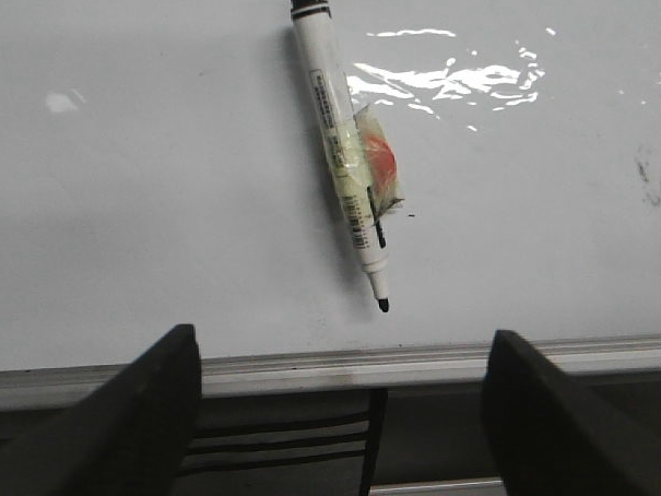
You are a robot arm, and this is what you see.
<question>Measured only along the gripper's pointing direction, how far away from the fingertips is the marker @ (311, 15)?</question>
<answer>125 millimetres</answer>
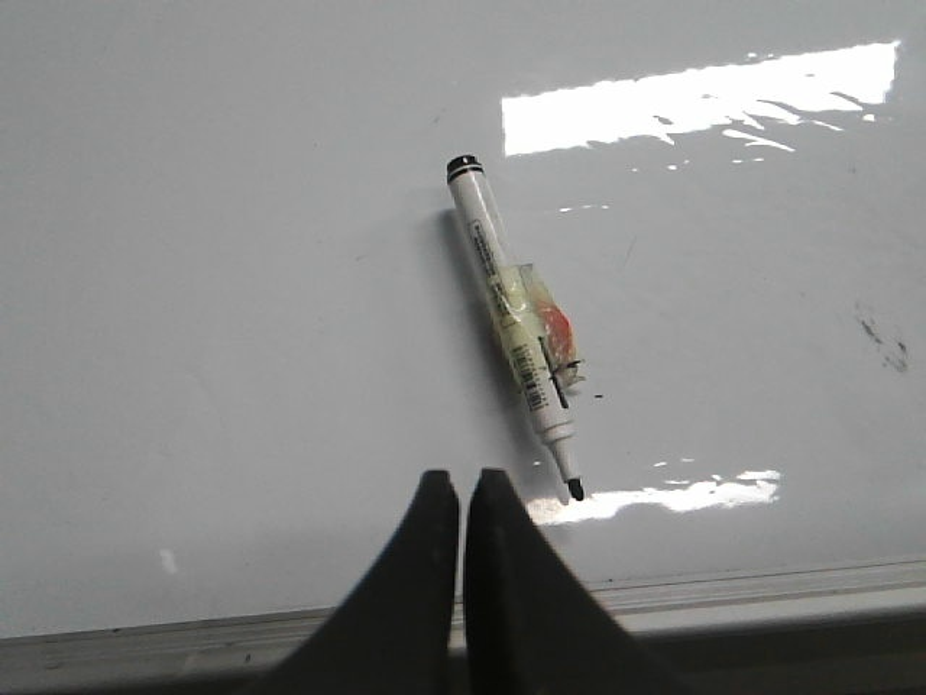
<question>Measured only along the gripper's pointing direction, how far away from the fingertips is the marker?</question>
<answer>142 millimetres</answer>
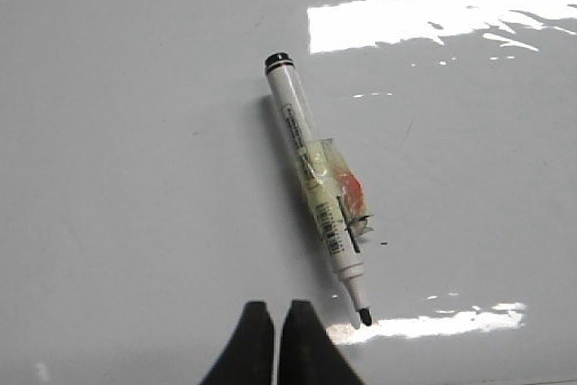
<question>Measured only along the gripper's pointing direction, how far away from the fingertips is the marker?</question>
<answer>144 millimetres</answer>
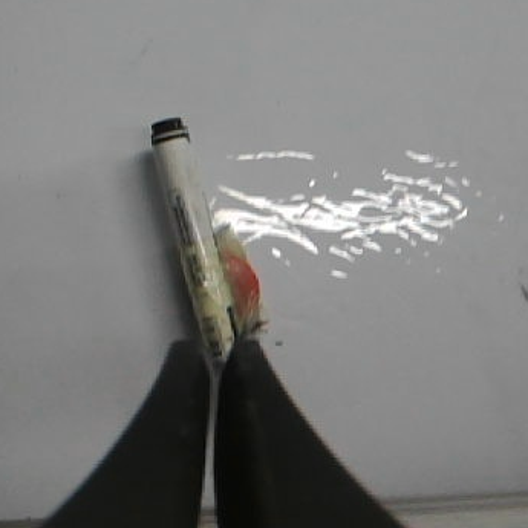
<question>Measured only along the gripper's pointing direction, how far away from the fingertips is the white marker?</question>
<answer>176 millimetres</answer>
